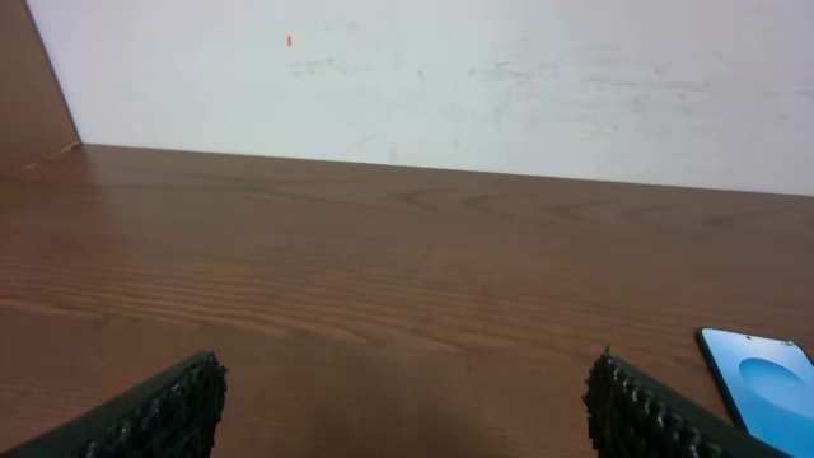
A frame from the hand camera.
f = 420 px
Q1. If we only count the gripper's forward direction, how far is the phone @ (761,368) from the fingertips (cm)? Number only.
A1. 16.0

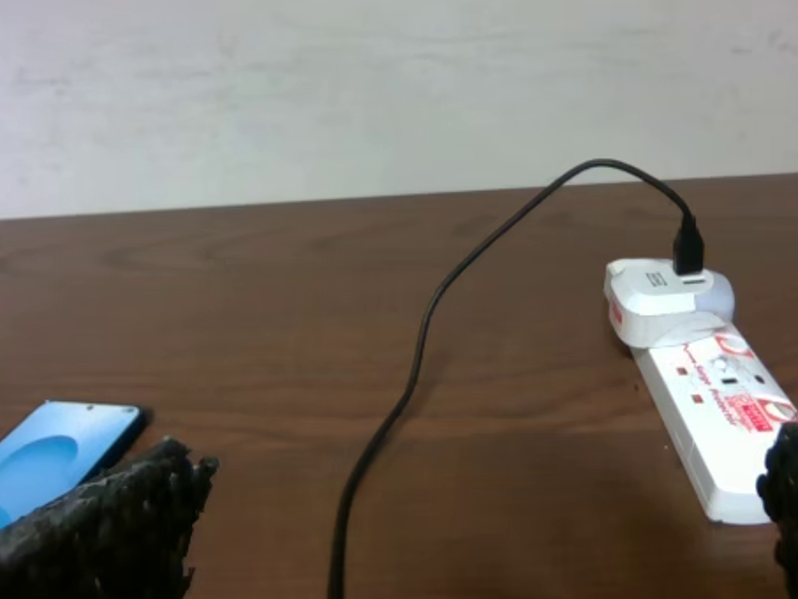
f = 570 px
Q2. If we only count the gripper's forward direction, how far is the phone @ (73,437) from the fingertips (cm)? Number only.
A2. 18.6

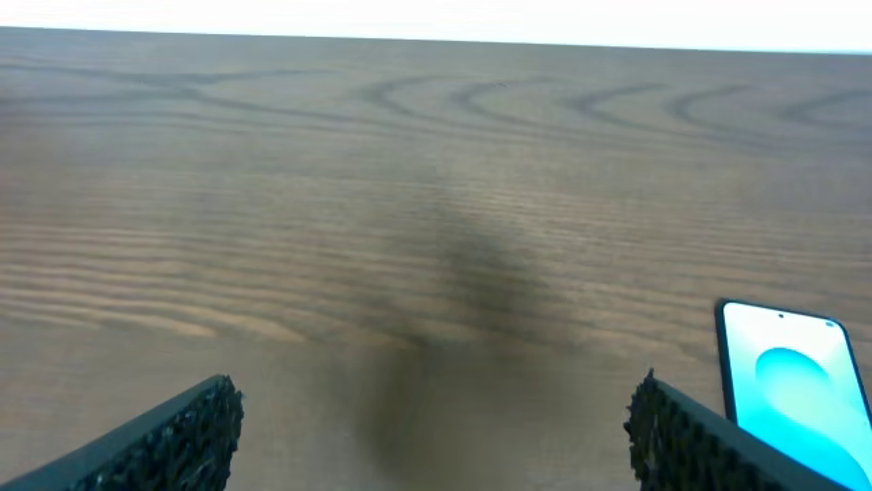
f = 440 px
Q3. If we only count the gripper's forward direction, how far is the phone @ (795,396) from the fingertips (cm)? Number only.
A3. 12.1

